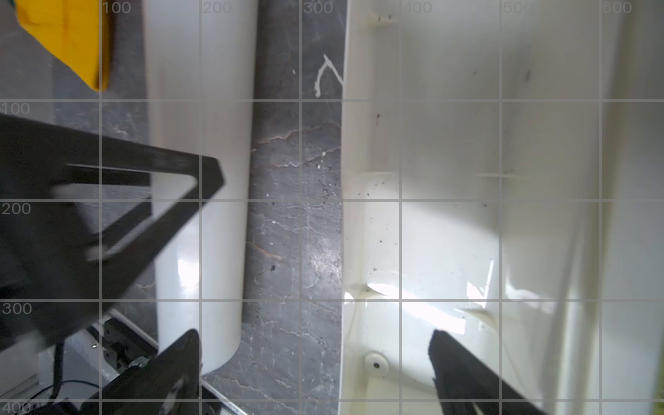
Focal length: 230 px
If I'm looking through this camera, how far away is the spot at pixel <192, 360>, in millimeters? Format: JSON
{"answer_mm": 88}
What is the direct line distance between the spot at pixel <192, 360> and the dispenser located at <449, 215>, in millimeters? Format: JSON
{"answer_mm": 150}
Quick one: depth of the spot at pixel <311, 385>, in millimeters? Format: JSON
{"answer_mm": 213}
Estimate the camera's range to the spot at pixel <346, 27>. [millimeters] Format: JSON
{"answer_mm": 148}
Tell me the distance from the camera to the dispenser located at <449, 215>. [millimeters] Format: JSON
{"answer_mm": 147}
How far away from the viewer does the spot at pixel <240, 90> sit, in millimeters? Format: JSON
{"answer_mm": 154}
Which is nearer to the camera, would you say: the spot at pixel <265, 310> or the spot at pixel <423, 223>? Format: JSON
{"answer": "spot at pixel <423, 223>"}
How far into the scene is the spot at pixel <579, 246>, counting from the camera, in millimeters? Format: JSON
{"answer_mm": 128}
